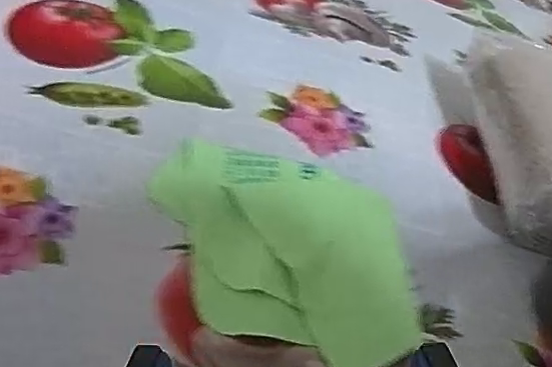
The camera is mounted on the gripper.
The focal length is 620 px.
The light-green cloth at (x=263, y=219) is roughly 4.1 inches across.
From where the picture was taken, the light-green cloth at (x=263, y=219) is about 9.7 inches away.
